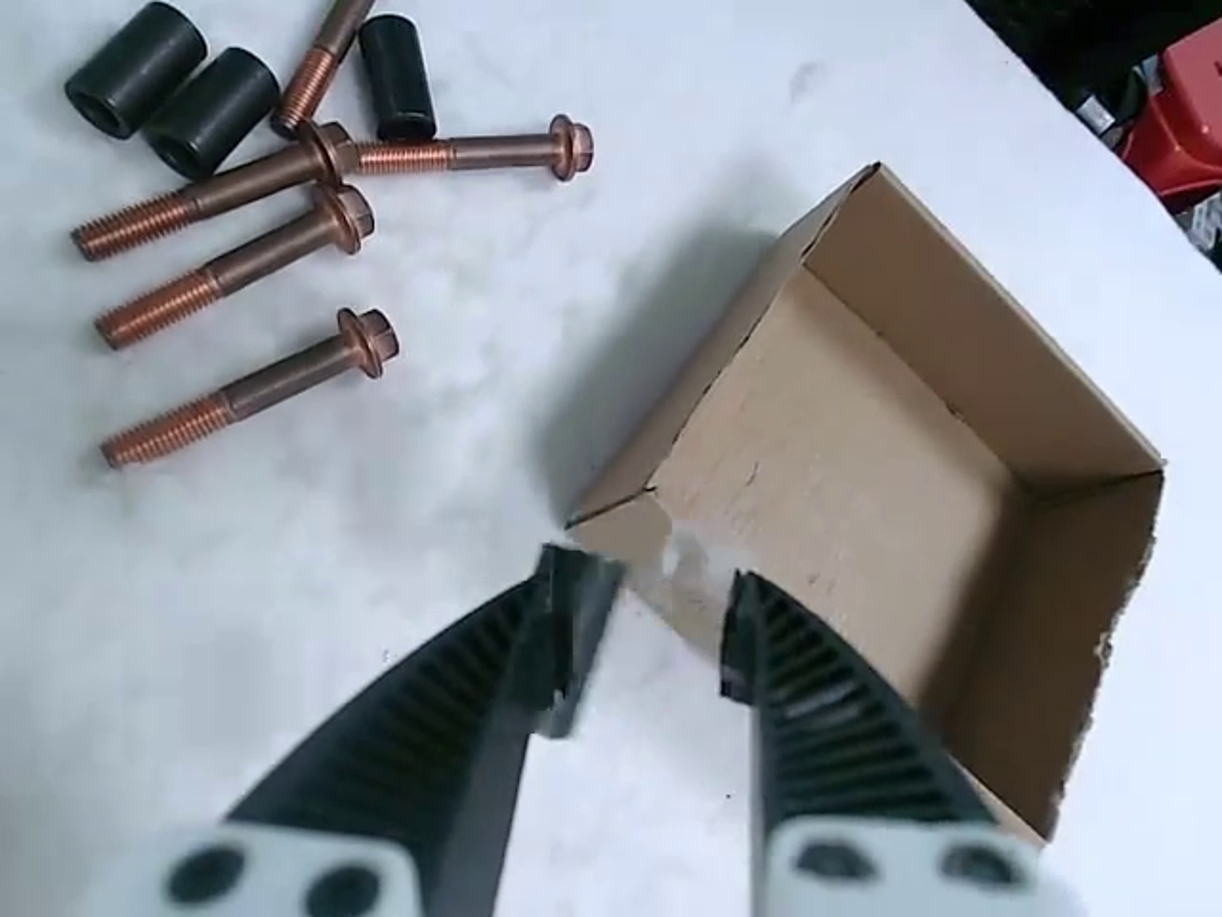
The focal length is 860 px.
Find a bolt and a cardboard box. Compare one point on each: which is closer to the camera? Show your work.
Bolt: pixel (340, 218), depth: about 22.7 cm
Cardboard box: pixel (875, 440), depth: about 31.1 cm
Depths: 22.7 < 31.1
Closer to the camera: bolt
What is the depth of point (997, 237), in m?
0.38
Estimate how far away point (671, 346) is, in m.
0.28
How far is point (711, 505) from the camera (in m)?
0.27
